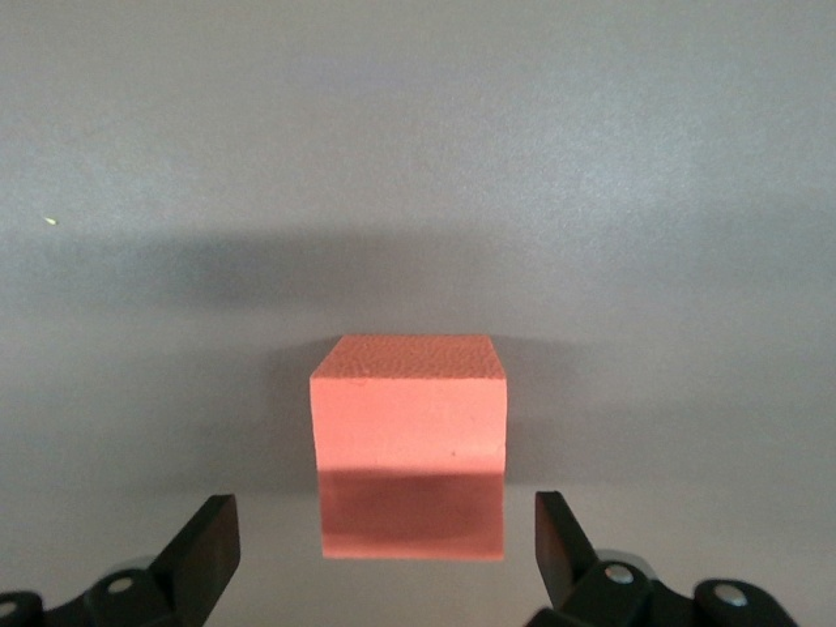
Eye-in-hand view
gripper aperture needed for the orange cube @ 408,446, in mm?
I'd say 58 mm.
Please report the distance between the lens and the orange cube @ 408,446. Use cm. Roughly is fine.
It's 15 cm away.
